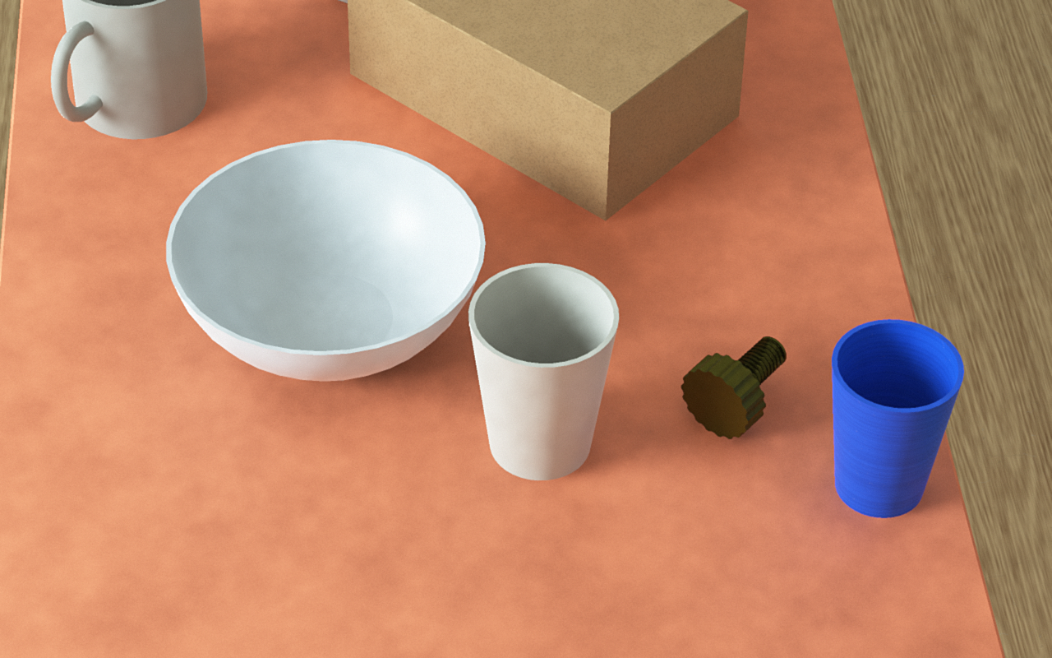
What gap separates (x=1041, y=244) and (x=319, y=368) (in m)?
1.557

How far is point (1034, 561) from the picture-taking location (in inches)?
103.86

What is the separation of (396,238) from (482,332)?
0.537 ft

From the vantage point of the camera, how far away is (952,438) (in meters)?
2.753

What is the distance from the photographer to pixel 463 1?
5.734ft

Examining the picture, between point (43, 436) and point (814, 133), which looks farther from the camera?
point (814, 133)

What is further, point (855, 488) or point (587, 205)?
point (587, 205)

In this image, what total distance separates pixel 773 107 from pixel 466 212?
0.892 ft

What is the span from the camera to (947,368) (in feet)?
4.995

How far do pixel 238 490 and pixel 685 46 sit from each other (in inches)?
16.00

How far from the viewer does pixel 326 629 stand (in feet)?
4.891

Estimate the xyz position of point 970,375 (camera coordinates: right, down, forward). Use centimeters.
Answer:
(45.6, 4.8, 281.8)

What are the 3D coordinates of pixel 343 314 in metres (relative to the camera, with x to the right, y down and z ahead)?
(-0.110, -0.009, 1.662)

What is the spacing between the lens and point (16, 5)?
10.615 feet

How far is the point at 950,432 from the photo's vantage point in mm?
2759

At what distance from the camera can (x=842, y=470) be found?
1.544m

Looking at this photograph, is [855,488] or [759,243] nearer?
[855,488]

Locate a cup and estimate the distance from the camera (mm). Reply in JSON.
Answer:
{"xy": [886, 437], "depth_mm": 1499}
